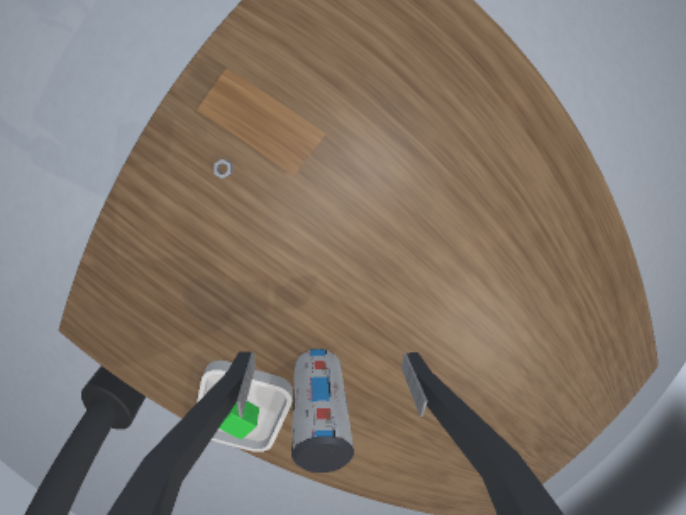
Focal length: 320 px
- What depth would a depth sensor at the camera report for the tray at pixel x=258, y=398? Use cm.
- 35.9 cm
- What depth would a depth sensor at the camera report for the can at pixel x=320, y=414? Use cm.
- 24.8 cm
- What depth would a depth sensor at the camera report for the nut at pixel x=217, y=170? Use cm.
- 26.8 cm
